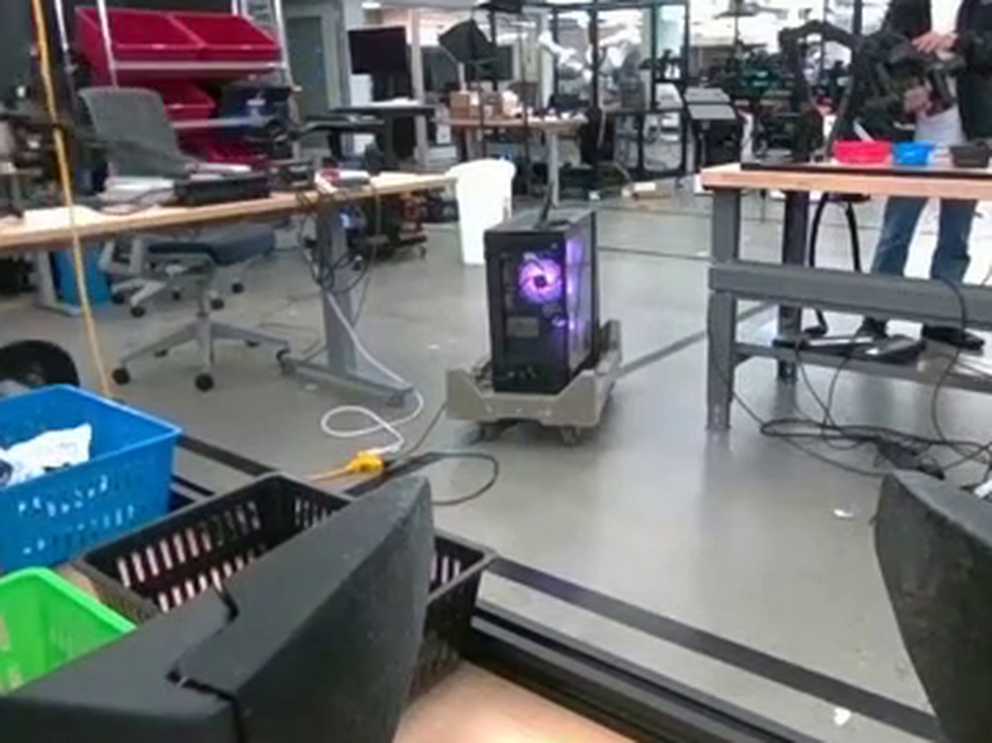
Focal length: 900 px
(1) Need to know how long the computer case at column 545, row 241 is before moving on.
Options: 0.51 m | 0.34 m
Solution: 0.51 m
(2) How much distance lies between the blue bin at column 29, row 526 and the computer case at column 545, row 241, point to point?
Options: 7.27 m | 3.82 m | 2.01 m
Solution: 2.01 m
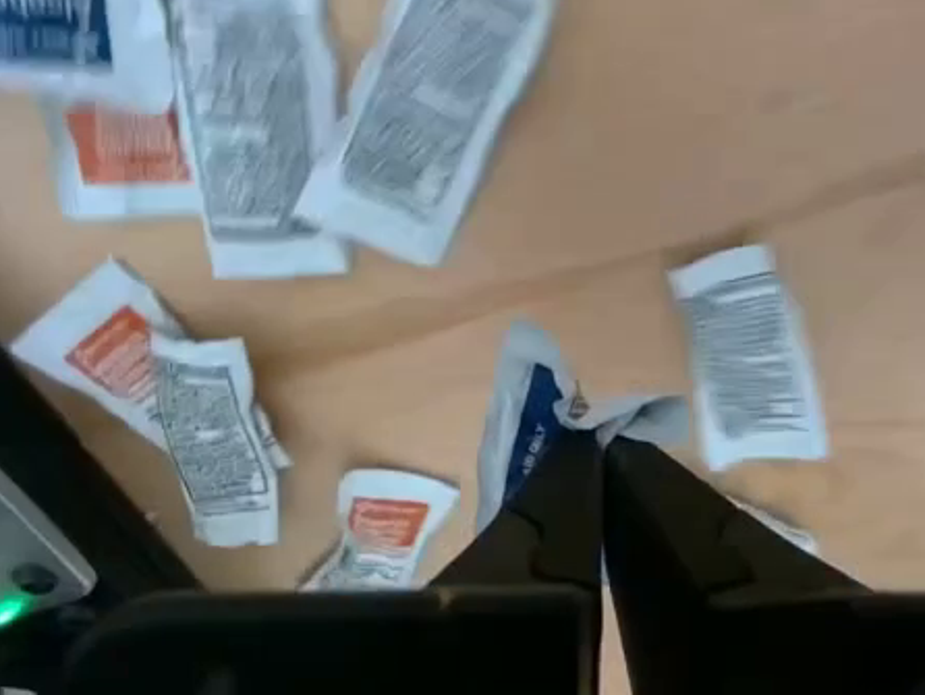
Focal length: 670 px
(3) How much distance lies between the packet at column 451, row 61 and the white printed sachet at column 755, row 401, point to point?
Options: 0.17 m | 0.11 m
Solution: 0.11 m
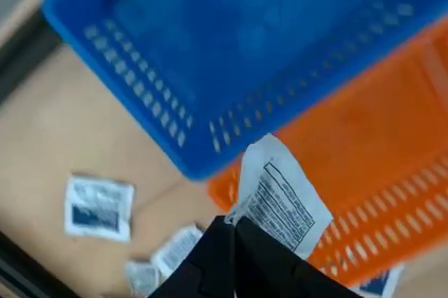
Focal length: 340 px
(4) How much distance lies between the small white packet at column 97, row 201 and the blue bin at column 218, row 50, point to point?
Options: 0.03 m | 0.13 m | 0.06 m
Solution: 0.13 m
